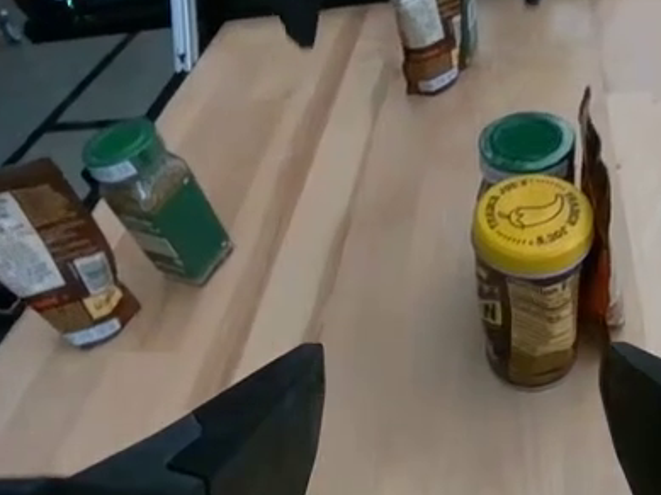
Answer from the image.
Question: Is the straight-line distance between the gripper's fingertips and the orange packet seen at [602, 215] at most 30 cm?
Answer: Yes.

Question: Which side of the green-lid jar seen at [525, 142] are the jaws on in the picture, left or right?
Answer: Left.

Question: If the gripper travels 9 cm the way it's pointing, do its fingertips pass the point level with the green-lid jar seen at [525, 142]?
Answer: No.

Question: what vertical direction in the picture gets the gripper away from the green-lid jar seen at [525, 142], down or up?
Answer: Down.

